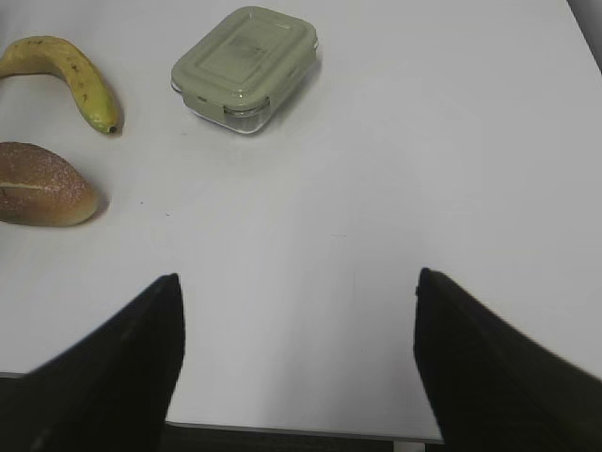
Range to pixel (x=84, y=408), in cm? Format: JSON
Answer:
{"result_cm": 6.7}
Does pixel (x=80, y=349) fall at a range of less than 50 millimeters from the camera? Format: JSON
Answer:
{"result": false}
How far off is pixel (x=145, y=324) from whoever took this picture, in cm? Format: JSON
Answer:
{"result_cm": 9.2}
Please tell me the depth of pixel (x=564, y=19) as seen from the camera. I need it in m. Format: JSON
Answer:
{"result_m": 0.541}
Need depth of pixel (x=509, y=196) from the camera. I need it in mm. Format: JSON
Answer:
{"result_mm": 400}
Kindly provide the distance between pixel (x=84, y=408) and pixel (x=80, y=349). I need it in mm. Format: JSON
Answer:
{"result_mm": 18}
